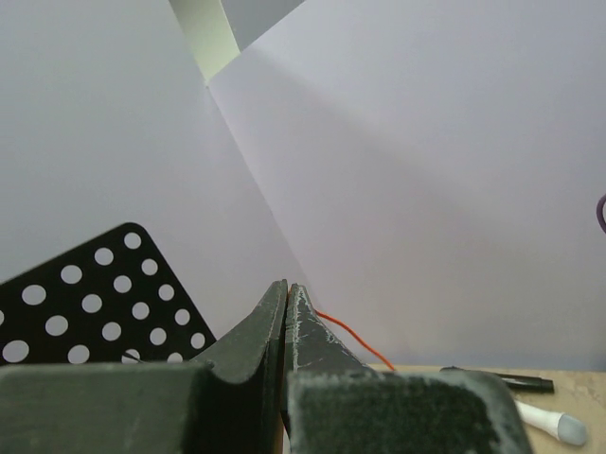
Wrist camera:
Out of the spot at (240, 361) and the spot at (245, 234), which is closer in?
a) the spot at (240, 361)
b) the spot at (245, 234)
a) the spot at (240, 361)

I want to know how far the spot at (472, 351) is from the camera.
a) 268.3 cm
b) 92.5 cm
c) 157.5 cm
b) 92.5 cm

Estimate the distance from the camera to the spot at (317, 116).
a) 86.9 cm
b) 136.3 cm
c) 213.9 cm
a) 86.9 cm

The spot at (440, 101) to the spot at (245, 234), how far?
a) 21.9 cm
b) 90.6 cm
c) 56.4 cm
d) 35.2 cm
c) 56.4 cm

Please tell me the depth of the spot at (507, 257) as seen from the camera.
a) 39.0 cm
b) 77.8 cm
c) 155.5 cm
b) 77.8 cm

